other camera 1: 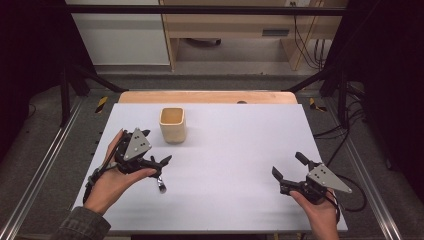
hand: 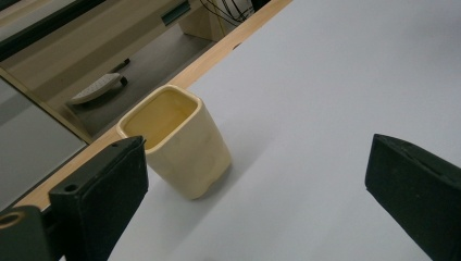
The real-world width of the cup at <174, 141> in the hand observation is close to 7.6 centimetres.
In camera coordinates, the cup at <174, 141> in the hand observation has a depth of 22.0 centimetres.
